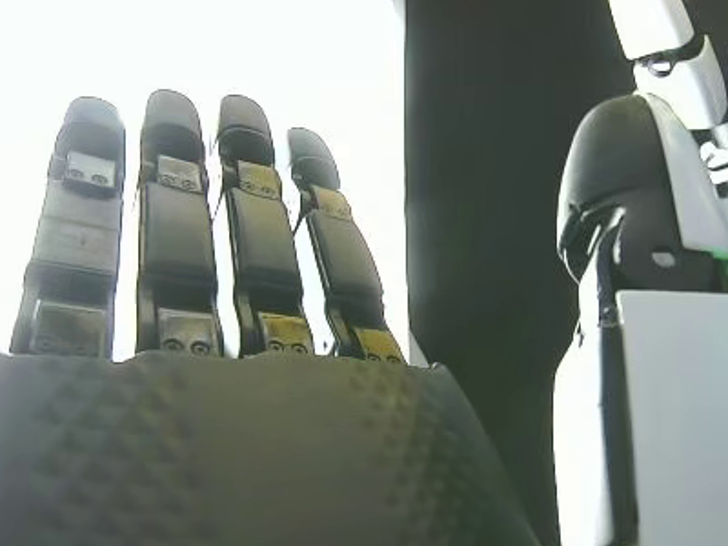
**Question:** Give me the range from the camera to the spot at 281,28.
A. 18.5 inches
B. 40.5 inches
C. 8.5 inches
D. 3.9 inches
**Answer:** A

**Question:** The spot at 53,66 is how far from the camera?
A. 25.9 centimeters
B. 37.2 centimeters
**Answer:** B

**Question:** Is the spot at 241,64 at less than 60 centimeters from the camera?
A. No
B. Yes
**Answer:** B

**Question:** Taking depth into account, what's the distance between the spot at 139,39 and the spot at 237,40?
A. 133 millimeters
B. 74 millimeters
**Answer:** B

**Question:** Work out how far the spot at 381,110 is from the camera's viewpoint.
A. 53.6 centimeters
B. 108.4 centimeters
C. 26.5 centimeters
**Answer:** A

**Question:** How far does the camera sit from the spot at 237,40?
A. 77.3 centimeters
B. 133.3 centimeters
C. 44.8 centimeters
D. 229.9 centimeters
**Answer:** C

